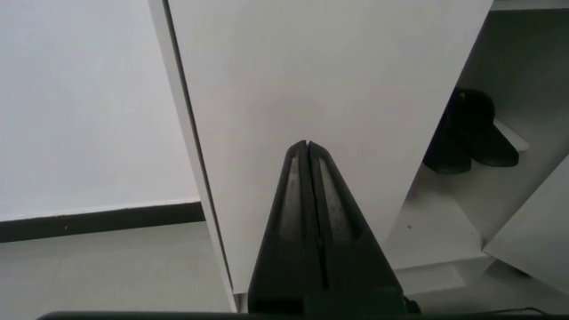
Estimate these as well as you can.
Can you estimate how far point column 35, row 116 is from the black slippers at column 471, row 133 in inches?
30
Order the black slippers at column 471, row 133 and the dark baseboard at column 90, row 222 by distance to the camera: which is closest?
black slippers
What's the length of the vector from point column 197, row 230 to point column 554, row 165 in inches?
29
